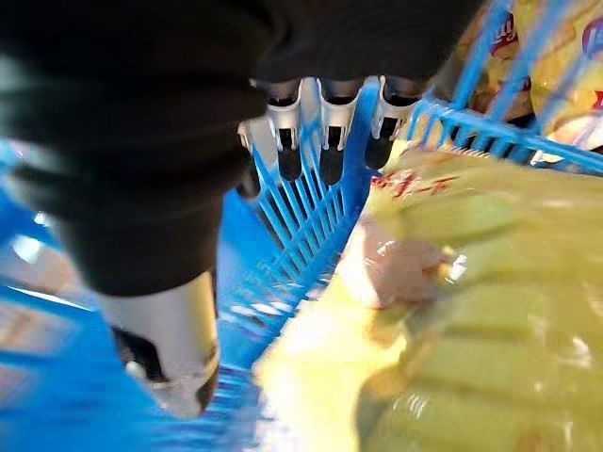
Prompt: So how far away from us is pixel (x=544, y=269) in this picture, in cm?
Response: 12.8

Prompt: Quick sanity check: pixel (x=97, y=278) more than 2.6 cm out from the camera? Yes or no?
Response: yes

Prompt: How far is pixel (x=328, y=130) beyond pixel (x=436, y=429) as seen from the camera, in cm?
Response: 3.8

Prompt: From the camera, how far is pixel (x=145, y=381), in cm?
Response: 7.0

